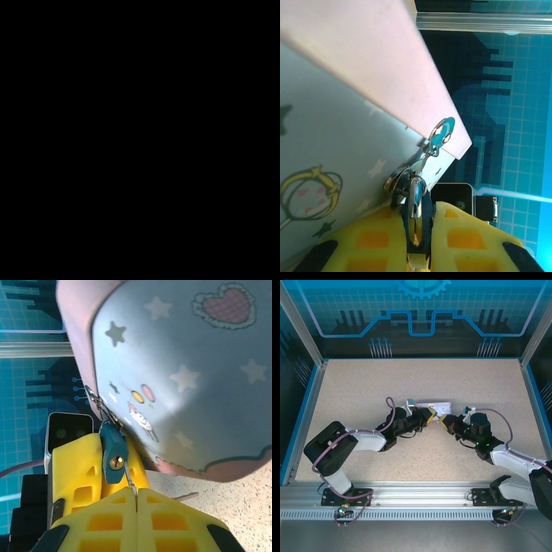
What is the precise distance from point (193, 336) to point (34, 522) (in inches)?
6.39

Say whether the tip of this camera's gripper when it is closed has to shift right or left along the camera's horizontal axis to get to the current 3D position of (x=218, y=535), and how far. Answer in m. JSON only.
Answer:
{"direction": "right", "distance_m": 0.021}

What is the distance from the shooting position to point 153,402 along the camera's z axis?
0.066m

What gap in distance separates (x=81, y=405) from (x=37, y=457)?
232 millimetres

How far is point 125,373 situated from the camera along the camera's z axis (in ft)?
0.222

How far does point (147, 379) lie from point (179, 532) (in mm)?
42

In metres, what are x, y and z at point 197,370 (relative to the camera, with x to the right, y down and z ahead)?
(0.014, -0.010, 0.052)

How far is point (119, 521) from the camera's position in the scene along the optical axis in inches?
2.78

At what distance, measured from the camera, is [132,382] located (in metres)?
0.068

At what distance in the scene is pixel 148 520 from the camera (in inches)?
2.57

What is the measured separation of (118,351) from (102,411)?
0.079 meters

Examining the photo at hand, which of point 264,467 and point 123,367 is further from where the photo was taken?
point 264,467

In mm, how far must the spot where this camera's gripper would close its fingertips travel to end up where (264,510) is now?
175

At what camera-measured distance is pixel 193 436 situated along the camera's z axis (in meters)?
0.063

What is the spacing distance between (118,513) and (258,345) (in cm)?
6.1

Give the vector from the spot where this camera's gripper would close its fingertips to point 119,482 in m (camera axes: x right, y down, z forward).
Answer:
(-0.010, 0.001, 0.028)

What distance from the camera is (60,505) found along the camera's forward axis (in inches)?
4.57

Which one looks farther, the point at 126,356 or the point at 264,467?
the point at 264,467

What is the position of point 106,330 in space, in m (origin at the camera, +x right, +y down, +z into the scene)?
(-0.008, -0.024, 0.061)

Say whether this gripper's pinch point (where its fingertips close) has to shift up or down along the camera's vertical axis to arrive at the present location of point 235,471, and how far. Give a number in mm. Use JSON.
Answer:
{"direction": "up", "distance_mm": 20}

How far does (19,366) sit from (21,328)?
0.137 meters

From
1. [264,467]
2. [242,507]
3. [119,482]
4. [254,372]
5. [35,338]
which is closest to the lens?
[254,372]

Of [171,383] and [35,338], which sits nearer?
[171,383]

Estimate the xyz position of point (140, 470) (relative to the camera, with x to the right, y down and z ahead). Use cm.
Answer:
(0.3, 3.1, 12.7)

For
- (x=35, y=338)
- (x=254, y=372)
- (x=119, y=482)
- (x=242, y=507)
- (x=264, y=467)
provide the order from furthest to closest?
(x=35, y=338) > (x=242, y=507) > (x=264, y=467) > (x=119, y=482) > (x=254, y=372)

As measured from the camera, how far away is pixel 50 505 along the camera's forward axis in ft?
0.391

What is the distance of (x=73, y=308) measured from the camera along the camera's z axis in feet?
0.211
